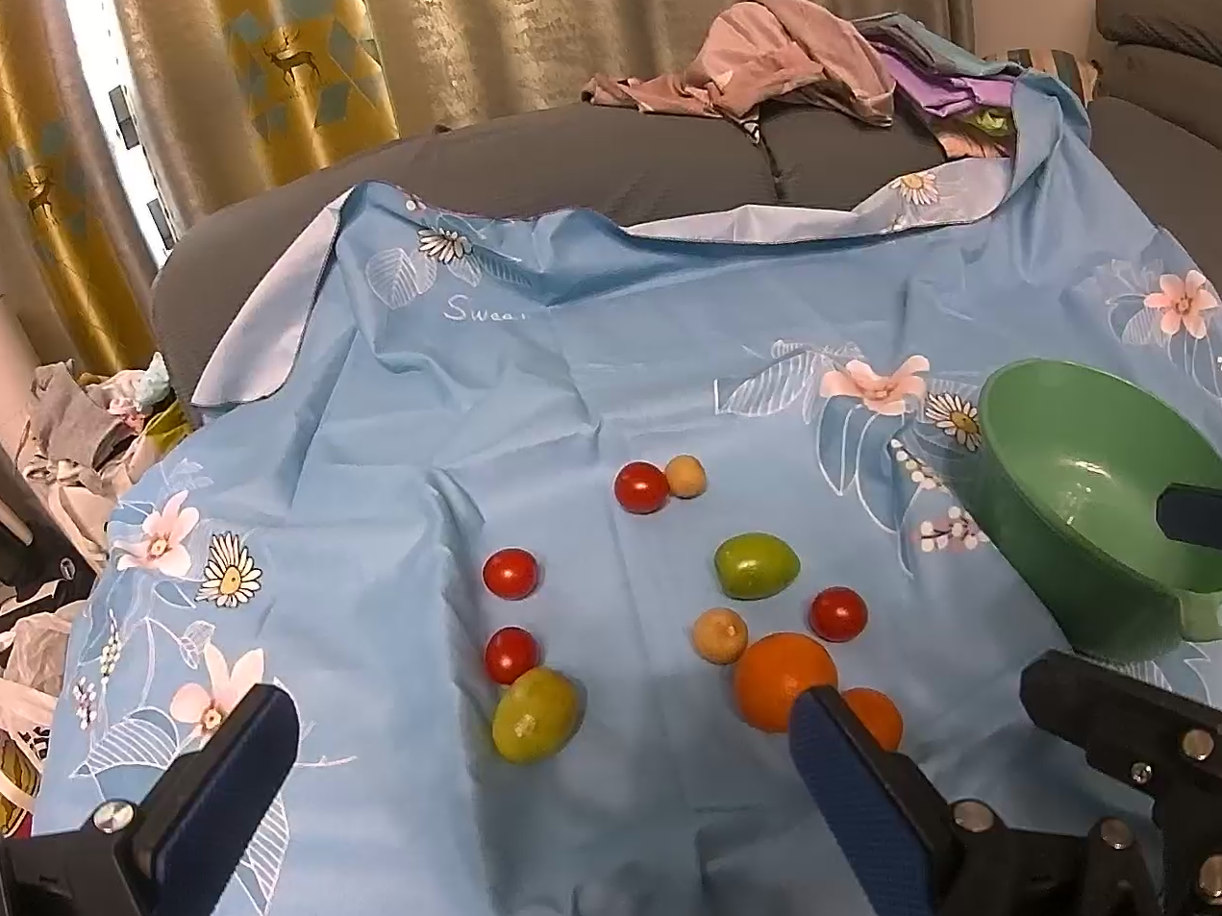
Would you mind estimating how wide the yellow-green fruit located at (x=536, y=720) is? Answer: 1.8 in
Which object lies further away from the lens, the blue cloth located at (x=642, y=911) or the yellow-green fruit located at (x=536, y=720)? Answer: The yellow-green fruit
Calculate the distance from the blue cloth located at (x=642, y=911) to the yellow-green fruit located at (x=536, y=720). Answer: 3.7 in
